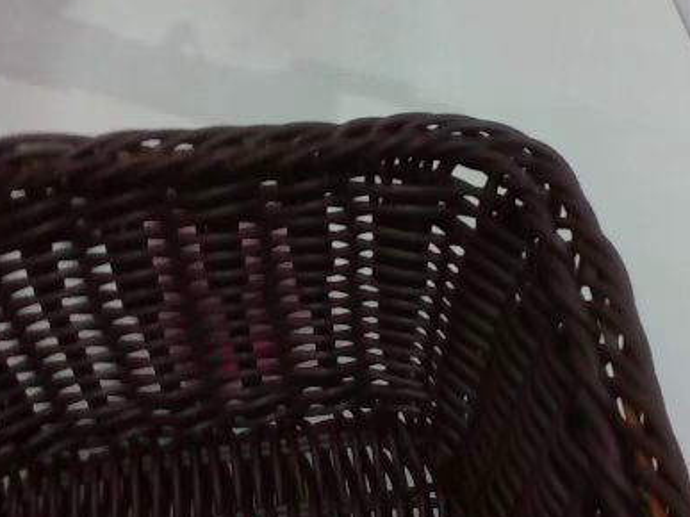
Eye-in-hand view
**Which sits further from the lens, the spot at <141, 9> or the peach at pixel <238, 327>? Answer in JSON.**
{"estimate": "spot at <141, 9>"}

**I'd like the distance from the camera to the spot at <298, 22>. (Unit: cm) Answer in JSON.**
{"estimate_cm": 58.6}

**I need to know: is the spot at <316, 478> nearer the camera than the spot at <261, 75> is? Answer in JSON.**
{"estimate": true}

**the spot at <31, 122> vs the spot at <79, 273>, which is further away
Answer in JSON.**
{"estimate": "spot at <31, 122>"}

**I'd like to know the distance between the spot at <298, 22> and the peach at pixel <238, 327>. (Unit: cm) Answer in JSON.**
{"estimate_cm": 28.2}

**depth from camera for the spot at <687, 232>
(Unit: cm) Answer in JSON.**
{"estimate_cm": 49.5}

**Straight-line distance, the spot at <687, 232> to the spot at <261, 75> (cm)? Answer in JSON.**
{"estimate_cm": 22.1}

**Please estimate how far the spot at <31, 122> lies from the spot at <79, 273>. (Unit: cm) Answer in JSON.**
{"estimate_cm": 19.1}

